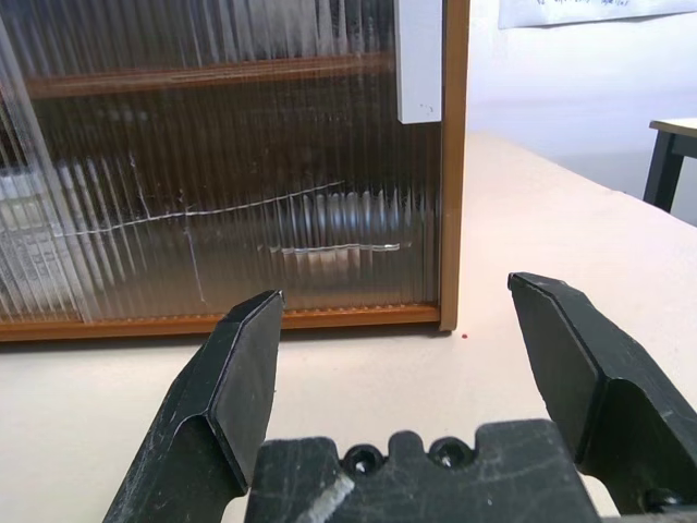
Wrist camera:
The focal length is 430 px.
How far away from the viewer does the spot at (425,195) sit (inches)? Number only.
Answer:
8.7
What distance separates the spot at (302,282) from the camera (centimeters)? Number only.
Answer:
24.2
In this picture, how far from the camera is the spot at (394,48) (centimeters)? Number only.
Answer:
19.5
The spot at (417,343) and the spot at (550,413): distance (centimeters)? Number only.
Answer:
15.0
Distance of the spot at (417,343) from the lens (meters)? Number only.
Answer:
0.234
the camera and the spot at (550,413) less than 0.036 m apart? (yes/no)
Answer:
No.
